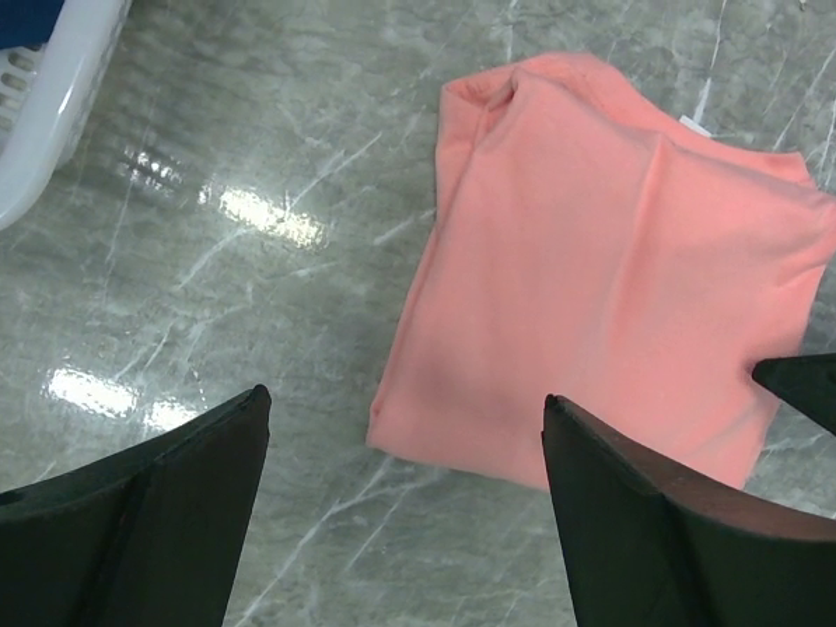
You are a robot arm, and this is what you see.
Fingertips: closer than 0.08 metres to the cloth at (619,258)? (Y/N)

N.

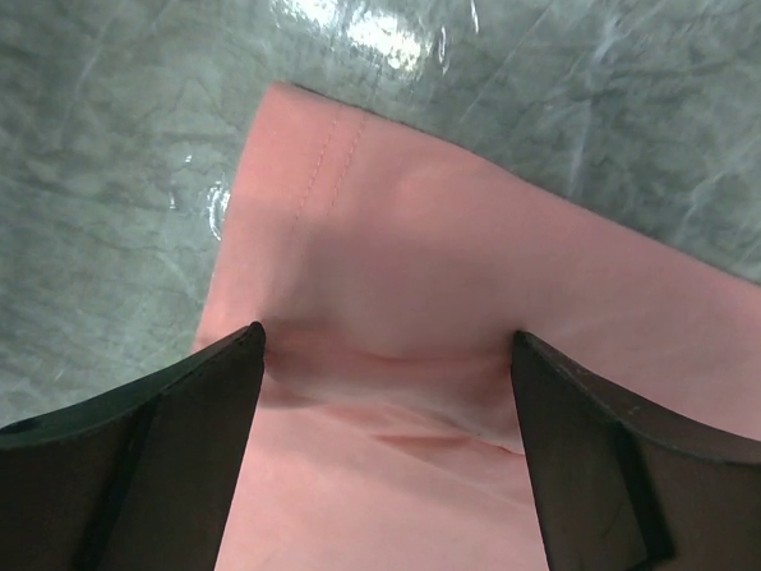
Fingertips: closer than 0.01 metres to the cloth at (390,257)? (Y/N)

N.

